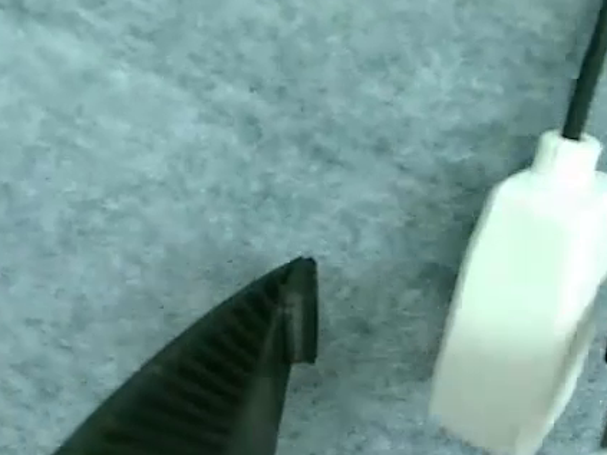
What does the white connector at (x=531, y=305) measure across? 0.024 m
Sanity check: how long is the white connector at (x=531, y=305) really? 0.062 m
